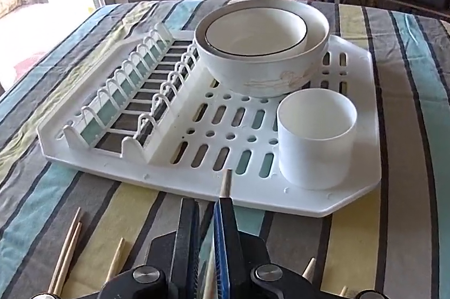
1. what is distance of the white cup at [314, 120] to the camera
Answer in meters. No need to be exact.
about 0.28 m
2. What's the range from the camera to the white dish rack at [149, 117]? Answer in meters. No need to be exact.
about 0.35 m
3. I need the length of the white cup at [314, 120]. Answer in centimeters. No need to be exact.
about 9 cm
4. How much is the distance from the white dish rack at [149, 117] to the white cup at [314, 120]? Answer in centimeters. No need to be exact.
about 17 cm
